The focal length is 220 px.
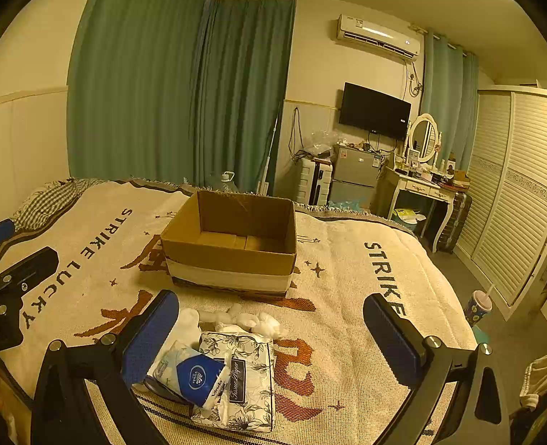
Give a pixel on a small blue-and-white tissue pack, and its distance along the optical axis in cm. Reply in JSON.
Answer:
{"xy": [189, 374], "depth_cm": 16.7}

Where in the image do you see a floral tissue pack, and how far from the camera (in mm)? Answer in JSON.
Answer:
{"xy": [245, 377], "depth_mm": 181}

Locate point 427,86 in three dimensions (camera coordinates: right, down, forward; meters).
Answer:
(1.624, -1.447, 1.583)

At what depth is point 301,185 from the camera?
1851mm

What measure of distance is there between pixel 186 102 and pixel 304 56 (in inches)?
49.27

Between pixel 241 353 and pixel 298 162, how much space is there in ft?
6.270

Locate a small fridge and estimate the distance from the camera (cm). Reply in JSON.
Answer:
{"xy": [352, 176], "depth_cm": 180.4}

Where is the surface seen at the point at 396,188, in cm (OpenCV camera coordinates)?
(109.7, -30.4, 175.2)

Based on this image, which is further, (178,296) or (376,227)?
(376,227)

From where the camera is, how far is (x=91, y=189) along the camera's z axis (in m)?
0.640

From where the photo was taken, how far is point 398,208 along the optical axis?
6.371 feet

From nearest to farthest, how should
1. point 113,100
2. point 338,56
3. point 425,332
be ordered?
1. point 425,332
2. point 113,100
3. point 338,56

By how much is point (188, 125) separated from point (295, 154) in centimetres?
115.0

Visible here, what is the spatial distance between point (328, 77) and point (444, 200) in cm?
164.3

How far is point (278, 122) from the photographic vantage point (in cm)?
206.9

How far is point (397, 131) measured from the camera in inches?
72.72

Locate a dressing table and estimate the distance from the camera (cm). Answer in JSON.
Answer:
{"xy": [425, 187], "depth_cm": 168.2}

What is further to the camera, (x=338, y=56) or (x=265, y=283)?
(x=338, y=56)

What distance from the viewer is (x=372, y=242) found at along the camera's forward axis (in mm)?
533

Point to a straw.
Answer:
(490,290)

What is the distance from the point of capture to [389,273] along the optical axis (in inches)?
17.03

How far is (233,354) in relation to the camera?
20.4 centimetres
